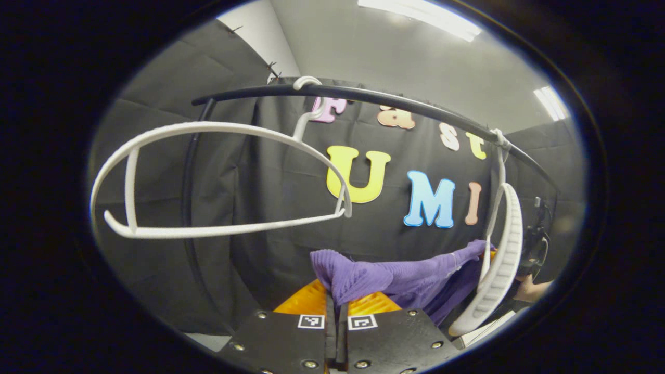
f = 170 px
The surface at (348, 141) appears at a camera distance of 84.9 centimeters.
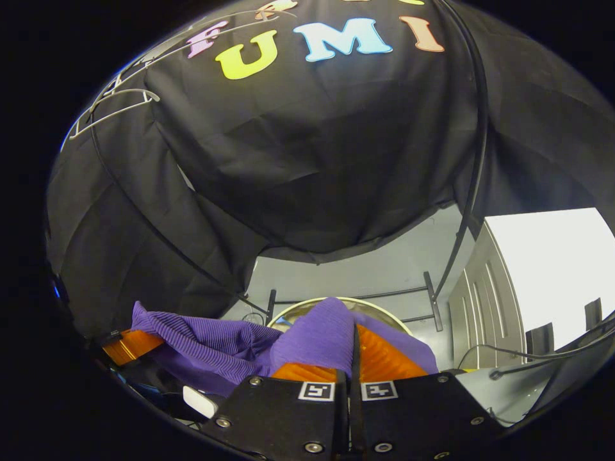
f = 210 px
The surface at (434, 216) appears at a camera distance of 106.0 centimeters.
